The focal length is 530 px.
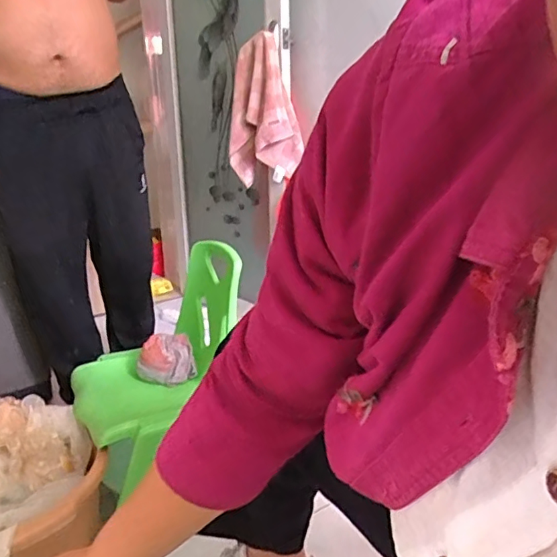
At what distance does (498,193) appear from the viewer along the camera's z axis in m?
0.18

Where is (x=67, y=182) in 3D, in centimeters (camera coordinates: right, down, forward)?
(-47.8, -21.7, 119.0)

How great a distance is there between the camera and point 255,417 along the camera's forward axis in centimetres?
41.3

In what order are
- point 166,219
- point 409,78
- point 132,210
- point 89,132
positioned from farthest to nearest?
point 166,219
point 132,210
point 89,132
point 409,78

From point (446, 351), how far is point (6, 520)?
0.75 m

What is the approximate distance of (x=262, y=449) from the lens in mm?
431

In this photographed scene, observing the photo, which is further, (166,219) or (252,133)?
(166,219)

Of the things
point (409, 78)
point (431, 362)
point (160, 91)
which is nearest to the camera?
point (409, 78)

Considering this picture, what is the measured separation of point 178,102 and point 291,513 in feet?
5.40

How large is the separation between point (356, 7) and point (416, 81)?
5.437ft

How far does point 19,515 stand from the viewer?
0.75 m

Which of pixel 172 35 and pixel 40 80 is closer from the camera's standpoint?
pixel 40 80

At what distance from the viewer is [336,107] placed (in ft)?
0.91

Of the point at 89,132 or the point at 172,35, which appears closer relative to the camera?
the point at 89,132

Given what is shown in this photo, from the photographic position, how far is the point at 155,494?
485 millimetres

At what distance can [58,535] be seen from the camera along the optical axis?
0.76 meters

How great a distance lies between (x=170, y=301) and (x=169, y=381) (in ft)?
3.73

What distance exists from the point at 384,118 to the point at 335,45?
1.60 m

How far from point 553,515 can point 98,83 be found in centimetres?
115.6

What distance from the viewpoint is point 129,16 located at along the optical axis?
7.564ft

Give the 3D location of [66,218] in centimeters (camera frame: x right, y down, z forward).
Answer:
(-50.7, -14.4, 125.8)

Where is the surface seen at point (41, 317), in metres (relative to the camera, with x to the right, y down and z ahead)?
(-0.615, 0.100, 1.361)

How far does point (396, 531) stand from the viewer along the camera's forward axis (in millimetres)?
326
